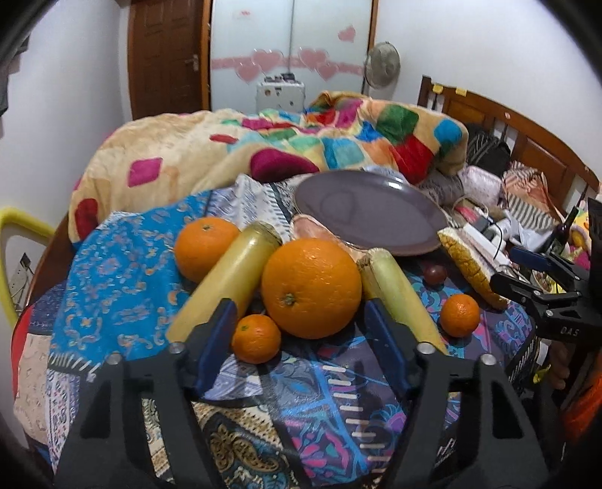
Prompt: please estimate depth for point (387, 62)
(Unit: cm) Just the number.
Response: 129.3

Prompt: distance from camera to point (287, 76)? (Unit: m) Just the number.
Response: 1.472

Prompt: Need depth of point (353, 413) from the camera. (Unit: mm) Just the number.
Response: 111

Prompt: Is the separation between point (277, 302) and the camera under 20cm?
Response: Yes

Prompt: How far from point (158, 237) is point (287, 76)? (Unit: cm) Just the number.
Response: 181.2

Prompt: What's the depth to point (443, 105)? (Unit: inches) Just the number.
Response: 45.2

